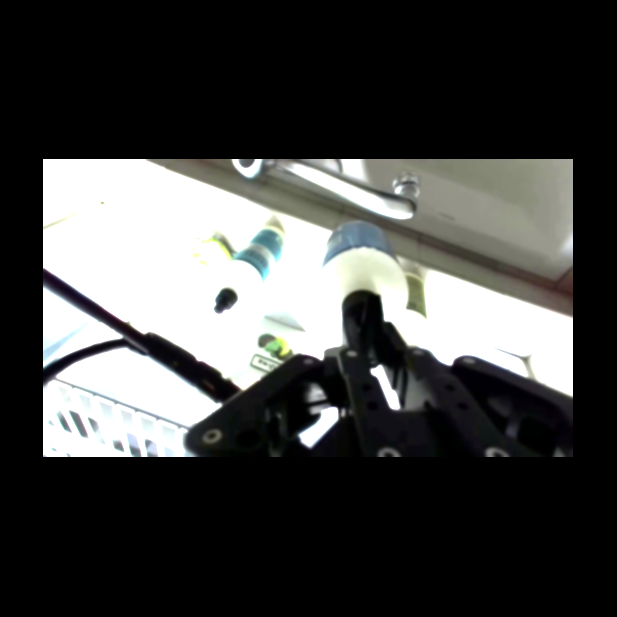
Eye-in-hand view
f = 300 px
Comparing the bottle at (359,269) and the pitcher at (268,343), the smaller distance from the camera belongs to the bottle.
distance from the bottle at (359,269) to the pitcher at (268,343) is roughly 43.9 cm
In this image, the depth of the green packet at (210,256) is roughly 56.5 cm.
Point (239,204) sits 52.0 cm from the camera.
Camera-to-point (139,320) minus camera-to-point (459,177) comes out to 24.1 cm.
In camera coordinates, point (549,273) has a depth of 56.2 cm.
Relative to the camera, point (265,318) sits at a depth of 65.8 cm.
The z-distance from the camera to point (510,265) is 56.6 cm.
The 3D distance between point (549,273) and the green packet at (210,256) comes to 62.9 cm.
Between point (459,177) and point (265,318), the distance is 45.1 cm.
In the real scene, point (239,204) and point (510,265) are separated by 50.6 cm, point to point.
